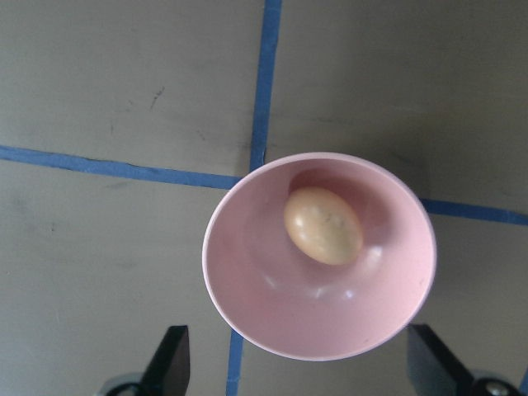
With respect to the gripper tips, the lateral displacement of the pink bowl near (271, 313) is 0.9 centimetres to the left.
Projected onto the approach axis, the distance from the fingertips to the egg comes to 8.2 centimetres.
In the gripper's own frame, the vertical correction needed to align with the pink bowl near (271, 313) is 3.1 centimetres down.
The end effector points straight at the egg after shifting 2.4 centimetres to the right and 3.3 centimetres up.
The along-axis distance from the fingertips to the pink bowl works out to 9.7 centimetres.
